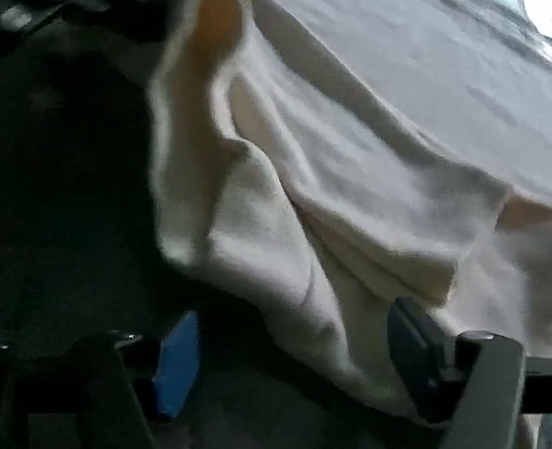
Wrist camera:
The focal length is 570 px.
> The point at (17, 273) — depth (mm)? A rough figure will do. Tell me briefly.
Somewhere near 175 mm.
> distance from the point at (285, 273) to the point at (17, 273) (mm)? A rough figure will do. Tell me briefly.
Just about 90 mm.
> how far is the point at (543, 441) from the point at (364, 151) in real life
Report lengths in mm. A rough figure will do. Tell me briefly.
roughly 136 mm
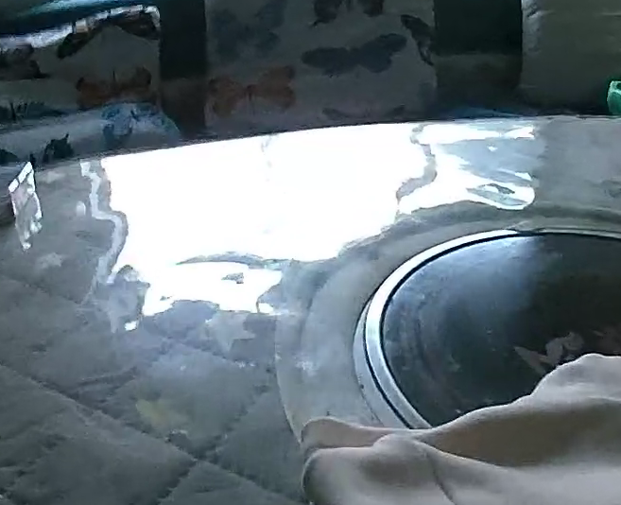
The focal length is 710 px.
> The point at (244, 117) — depth (mm)? A rough figure will do. Tell me briefly.
Somewhere near 1777 mm.
> distance from the point at (28, 29) to the point at (242, 94) (mm)? A rough figure will do. Tell me briefly.
Just about 608 mm.
> how far is the point at (206, 447) from the point at (244, 117) in real life
Report lengths in mm. A rough figure will do. Tell me briefly.
roughly 1593 mm
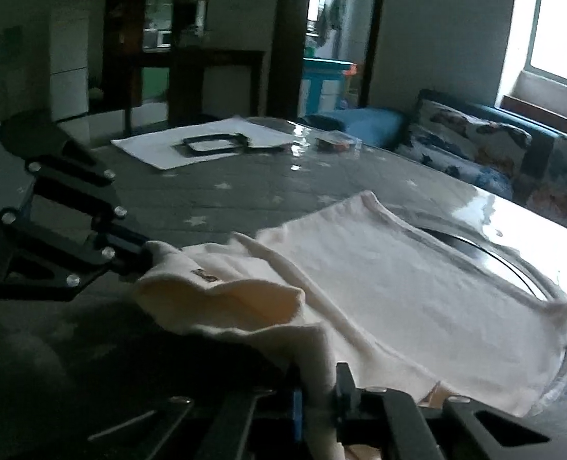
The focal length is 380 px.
> The point at (526, 130) — depth (mm)? A rough figure will do. Tell me briefly.
Somewhere near 1577 mm.
> distance from the point at (444, 77) to the point at (526, 130) (mm)? A rough figure will do. Tell me briefly.
Just about 567 mm.
> how far is the point at (405, 265) from the point at (399, 103) in real life
Report lengths in mm. A rough figure will do. Tell me briefly.
roughly 2018 mm
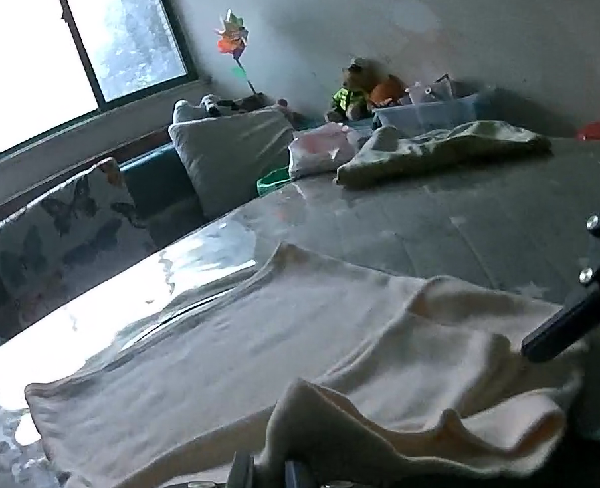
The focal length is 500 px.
> The point at (205, 22) — depth (mm)? A rough figure will do. Tell me briefly.
Somewhere near 2800 mm.
> distance from the point at (272, 18) to the point at (58, 19) (mm)? A rough figure will do. Tell me briefly.
Just about 1298 mm.
> how far is the point at (431, 78) from the point at (244, 284) in real life
Report lengths in mm. A rough figure will do. Tell me briefly.
roughly 1794 mm
